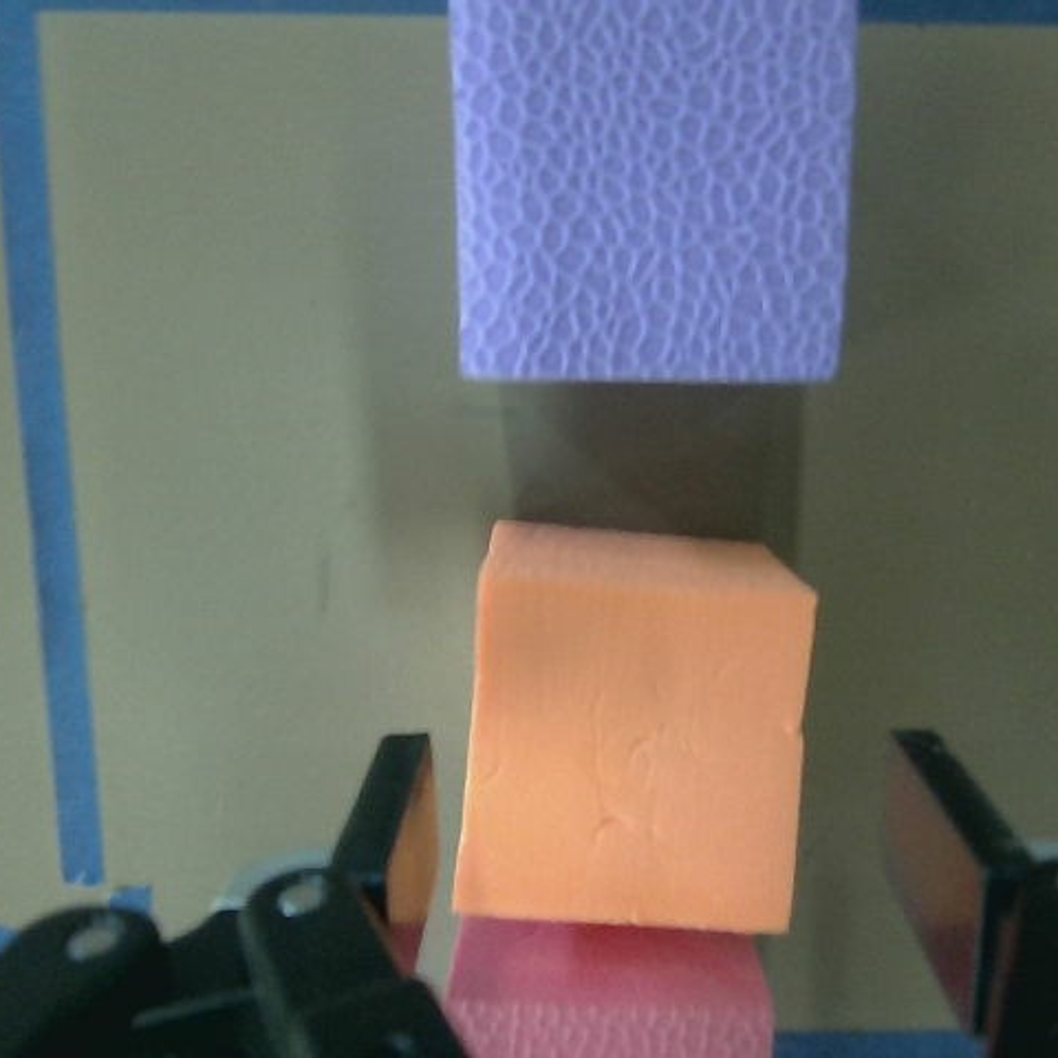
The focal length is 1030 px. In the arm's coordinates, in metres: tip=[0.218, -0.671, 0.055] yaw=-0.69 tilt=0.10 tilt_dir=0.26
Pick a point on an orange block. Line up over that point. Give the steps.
Orange block: at (633, 730)
Going straight down, the gripper lands at: (646, 725)
Error right in the picture ≈ -0.002 m
Error up in the picture ≈ -0.001 m
Picture right, in the arm's axes = (cos(yaw), sin(yaw)) = (cos(-0.69), sin(-0.69)) = (0.771, -0.637)
Picture up, in the arm's axes = (-sin(yaw), cos(yaw)) = (0.637, 0.771)
Move = error right * picture right + error up * picture up = -0.002 * (0.771, -0.637) + (-0.001) * (0.637, 0.771) = (-0.002, 0.001) m
Target = tip + move = (0.218, -0.671) + (-0.002, 0.001) = (0.216, -0.670) m
Length of the move = sqrt((-0.002)^2 + 0.001^2) = 0.002 m
Lined up before moving (within 0.02 m)? 0.002 < 0.02, so yes
